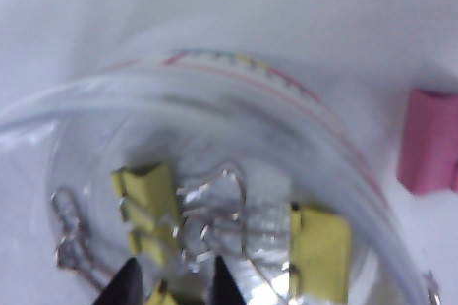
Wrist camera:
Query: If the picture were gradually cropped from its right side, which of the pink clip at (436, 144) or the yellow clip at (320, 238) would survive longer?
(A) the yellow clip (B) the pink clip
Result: (A)
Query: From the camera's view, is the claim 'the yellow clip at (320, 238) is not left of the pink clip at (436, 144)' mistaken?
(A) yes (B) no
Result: (A)
